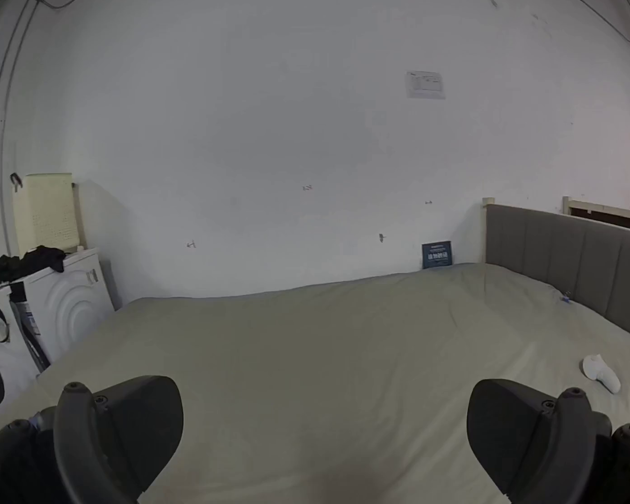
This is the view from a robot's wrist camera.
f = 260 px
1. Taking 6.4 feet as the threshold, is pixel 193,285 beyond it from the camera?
No
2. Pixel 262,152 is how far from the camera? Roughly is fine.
~4 feet
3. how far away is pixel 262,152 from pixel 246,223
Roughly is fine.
~1 foot
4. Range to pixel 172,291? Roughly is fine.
~4 feet
